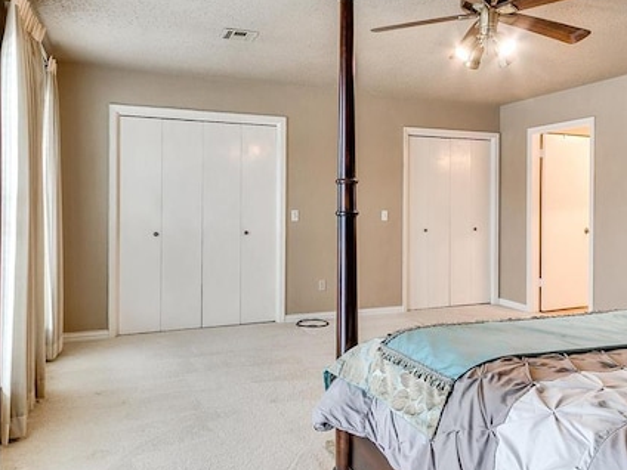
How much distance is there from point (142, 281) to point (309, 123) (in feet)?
7.12

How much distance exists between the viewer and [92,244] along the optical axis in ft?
15.5

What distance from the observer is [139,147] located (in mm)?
4822

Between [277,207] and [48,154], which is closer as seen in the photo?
[48,154]

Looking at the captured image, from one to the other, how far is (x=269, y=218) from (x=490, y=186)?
264 cm

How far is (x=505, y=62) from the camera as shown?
9.45 ft

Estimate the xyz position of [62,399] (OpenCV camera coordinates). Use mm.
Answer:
(-1491, 979, 3353)

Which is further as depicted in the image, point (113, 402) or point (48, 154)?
point (48, 154)

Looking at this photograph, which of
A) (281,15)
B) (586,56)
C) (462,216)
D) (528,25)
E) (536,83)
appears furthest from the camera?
(462,216)

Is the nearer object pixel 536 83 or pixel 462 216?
pixel 536 83

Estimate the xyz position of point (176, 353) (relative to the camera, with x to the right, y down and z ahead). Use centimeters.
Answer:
(-106, 92, 429)

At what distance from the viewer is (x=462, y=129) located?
587 cm

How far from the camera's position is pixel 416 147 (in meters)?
5.72

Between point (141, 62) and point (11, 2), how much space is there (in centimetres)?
174

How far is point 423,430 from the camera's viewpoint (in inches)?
56.3

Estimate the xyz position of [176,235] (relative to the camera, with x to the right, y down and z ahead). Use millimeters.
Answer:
(-1241, -1, 4970)

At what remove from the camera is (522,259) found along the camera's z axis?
5.75 m

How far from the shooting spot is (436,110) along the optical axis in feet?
18.9

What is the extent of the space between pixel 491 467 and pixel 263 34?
3.10m

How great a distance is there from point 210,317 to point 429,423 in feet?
13.0

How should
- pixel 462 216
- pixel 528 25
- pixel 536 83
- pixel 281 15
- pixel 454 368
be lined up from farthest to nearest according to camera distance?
pixel 462 216 > pixel 536 83 > pixel 281 15 > pixel 528 25 > pixel 454 368

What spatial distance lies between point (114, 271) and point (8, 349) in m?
1.99

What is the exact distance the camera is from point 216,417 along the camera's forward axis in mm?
3061
